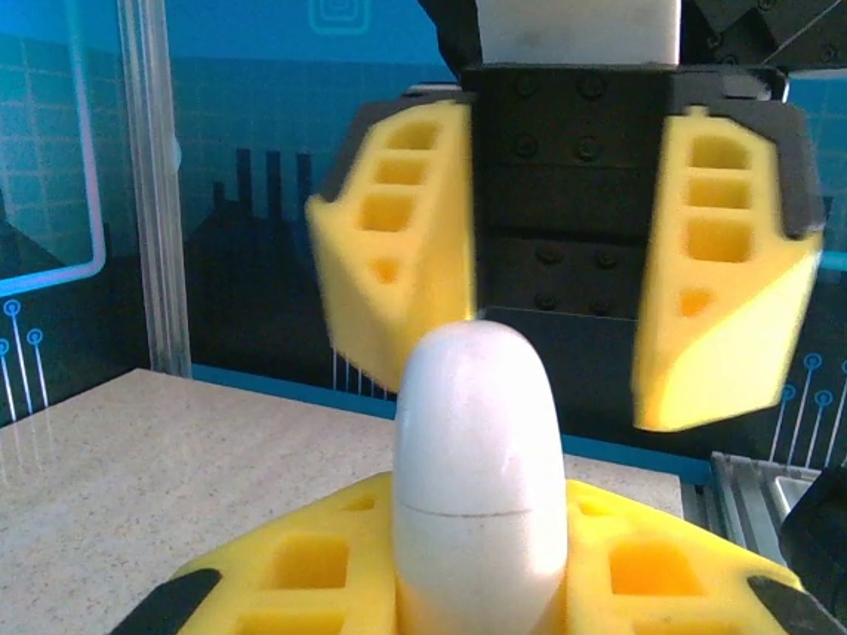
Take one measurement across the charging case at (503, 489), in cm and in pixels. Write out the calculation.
Actual span ≈ 1.9 cm
Opposite edges: (393, 489), (566, 489)
Span in the image = 566 - 393 = 173 px
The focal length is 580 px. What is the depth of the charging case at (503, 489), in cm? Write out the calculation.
Distance from the camera = focal length · actual span / span in the image = 580 · 1.9 / 173 = 6.4 cm
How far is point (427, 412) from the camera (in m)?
0.064
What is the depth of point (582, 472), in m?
0.600
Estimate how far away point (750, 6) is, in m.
0.186
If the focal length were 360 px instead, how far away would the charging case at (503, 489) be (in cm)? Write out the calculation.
Distance from the camera = focal length · actual span / span in the image = 360 · 1.9 / 173 = 4.0 cm
